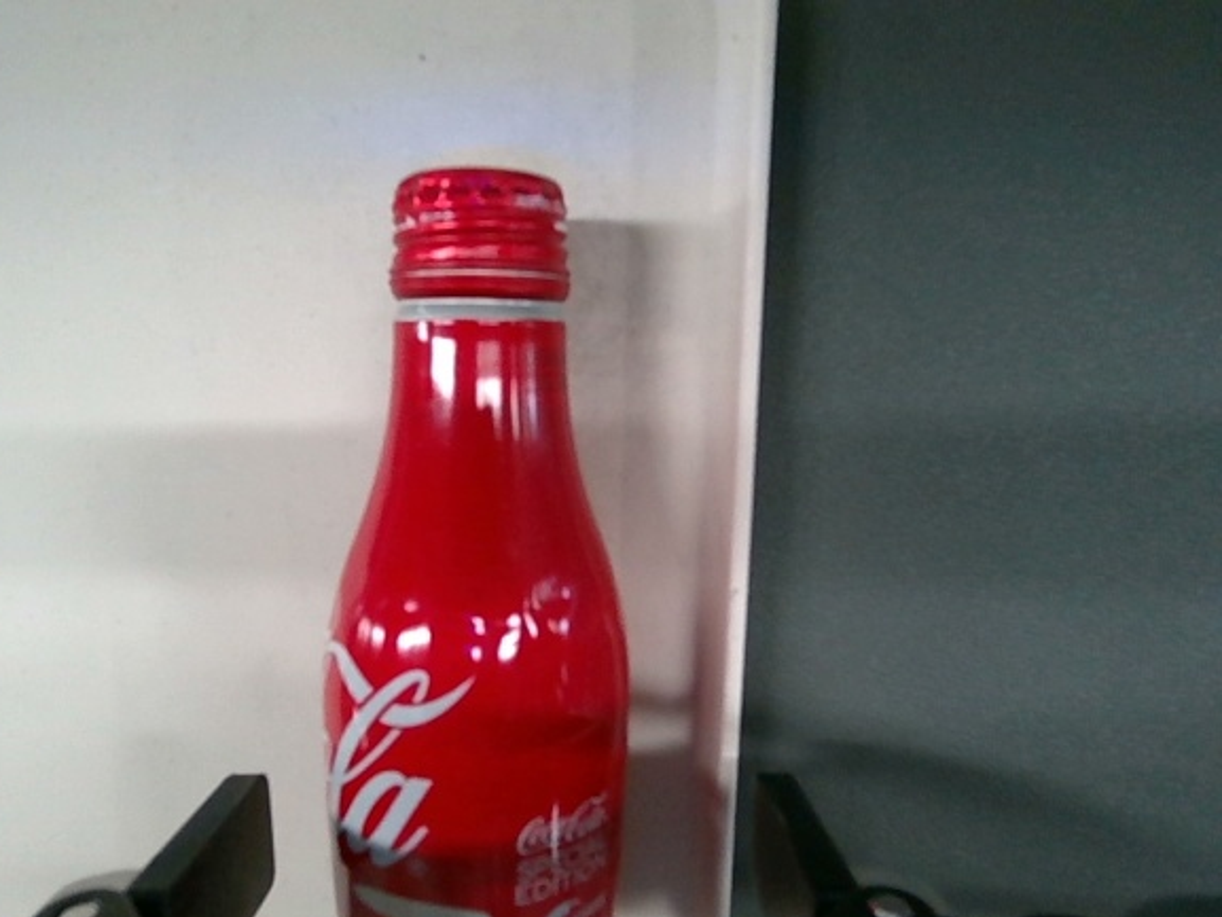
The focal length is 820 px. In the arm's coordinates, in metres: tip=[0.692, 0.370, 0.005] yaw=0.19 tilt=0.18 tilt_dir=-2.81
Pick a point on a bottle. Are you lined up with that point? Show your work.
Bottle: pixel (475, 672)
Spot straight below the gripper: (502, 789)
Offset right in the picture ~ 0.003 m
Offset up in the picture ~ 0.034 m
Picture right, in the arm's axes = (cos(yaw), sin(yaw)) = (cos(0.19), sin(0.19)) = (0.982, 0.189)
Picture up, in the arm's axes = (-sin(yaw), cos(yaw)) = (-0.189, 0.982)
Move = offset right * picture right + offset up * picture up = 0.003 * (0.982, 0.189) + 0.034 * (-0.189, 0.982) = (-0.003, 0.034) m
Target = tip + move = (0.692, 0.370) + (-0.003, 0.034) = (0.689, 0.404) m
Length of the move = sqrt((-0.003)**2 + 0.034**2) = 0.034 m
Lined up (within 0.02 m)? 0.034 >= 0.02, so no
